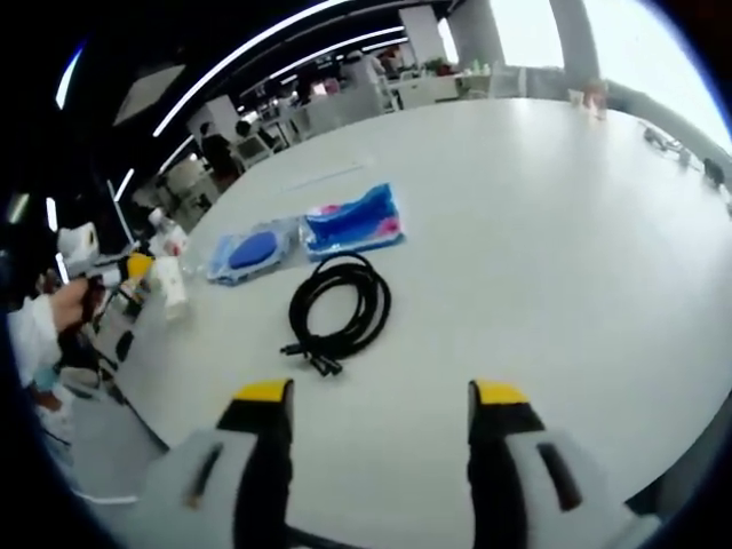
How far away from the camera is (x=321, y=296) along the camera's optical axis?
0.257 meters

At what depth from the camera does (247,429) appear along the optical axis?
0.205 feet

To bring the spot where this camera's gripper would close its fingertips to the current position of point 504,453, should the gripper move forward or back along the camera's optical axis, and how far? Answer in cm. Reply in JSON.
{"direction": "back", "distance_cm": 7.7}

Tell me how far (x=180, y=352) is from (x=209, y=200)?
4.643m

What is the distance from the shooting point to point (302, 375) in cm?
19.9

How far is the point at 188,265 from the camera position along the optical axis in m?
0.410

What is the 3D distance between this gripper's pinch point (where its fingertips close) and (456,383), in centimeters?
5.8

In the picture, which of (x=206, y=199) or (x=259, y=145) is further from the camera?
(x=206, y=199)

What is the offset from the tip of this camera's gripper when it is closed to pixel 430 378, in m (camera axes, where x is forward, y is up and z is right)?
(0.037, -0.019, 0.029)

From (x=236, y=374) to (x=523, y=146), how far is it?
59.5 cm

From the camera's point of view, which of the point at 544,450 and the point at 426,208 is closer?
the point at 544,450

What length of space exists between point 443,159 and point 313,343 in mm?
379

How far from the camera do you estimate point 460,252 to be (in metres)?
0.236

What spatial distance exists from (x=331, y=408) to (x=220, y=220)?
27.77 inches

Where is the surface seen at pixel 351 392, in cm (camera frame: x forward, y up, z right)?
(17.5, -9.2, -2.0)

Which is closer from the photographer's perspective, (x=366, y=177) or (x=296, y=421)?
(x=296, y=421)

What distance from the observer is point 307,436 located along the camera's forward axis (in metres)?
0.158

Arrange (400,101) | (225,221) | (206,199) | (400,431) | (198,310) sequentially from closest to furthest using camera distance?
(400,431) < (198,310) < (225,221) < (400,101) < (206,199)

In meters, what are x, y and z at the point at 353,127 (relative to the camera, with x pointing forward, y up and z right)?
(0.840, 0.616, -0.091)

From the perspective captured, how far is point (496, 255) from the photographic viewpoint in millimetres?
217

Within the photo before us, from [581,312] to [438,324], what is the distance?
0.431 ft

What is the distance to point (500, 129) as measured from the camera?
1.434ft

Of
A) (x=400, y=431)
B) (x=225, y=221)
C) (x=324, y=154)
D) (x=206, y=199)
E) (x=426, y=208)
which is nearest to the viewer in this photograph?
(x=400, y=431)

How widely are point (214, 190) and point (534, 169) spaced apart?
469.2 centimetres

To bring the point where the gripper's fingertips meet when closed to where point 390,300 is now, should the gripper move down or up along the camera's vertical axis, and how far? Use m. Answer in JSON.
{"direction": "up", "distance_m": 0.035}

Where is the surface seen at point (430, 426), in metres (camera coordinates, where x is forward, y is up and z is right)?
(0.140, -0.103, 0.038)

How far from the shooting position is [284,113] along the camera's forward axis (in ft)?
9.259
